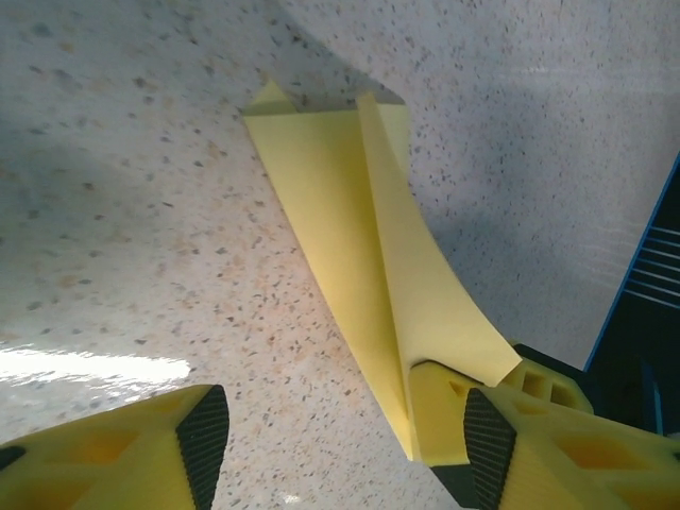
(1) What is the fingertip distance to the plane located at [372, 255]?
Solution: about 0.09 meters
